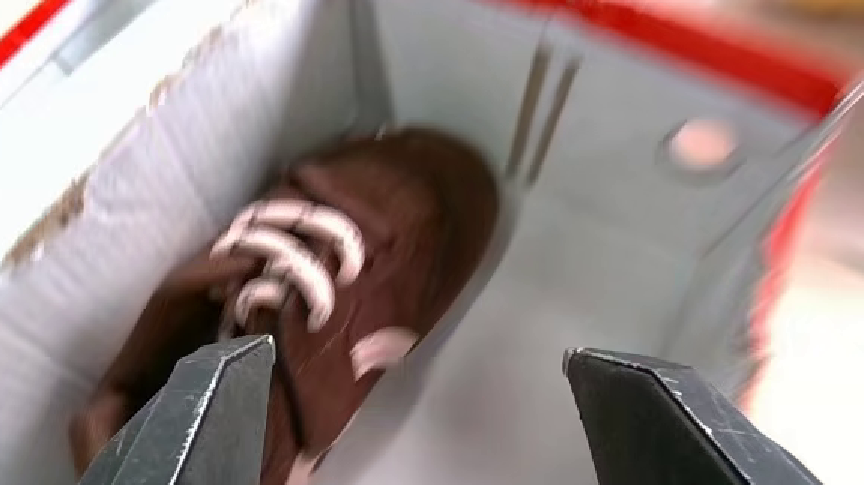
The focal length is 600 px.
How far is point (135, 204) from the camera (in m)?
0.155
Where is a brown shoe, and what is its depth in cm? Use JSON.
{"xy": [358, 251], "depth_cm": 16.6}
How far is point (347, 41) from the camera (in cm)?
20.8
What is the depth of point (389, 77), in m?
0.217
